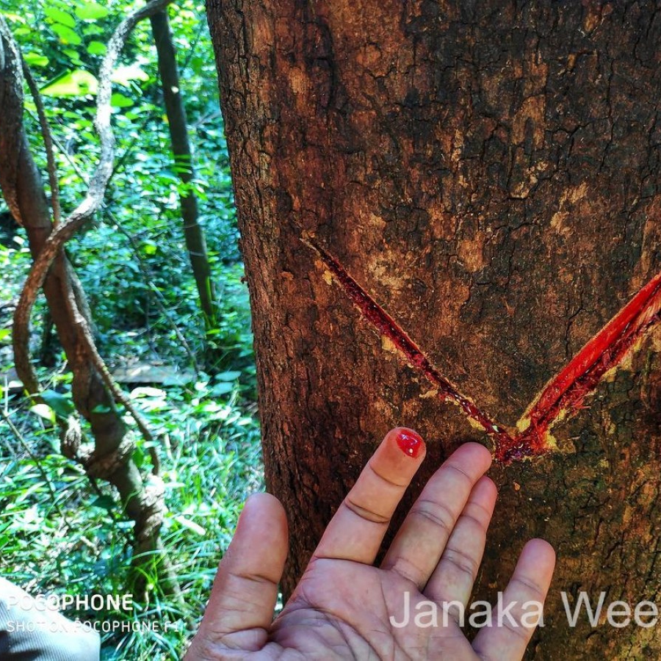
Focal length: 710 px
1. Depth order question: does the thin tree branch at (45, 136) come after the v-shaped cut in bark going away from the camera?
yes
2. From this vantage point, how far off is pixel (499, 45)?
about 12.2 in
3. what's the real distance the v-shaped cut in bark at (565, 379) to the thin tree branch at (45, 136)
about 26.7 in
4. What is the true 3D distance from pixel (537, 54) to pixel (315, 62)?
about 4.1 in
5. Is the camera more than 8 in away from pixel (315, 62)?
yes
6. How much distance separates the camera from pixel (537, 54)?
about 12.2 in
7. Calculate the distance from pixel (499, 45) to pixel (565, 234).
about 3.5 in
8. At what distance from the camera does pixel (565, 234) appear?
about 13.2 in
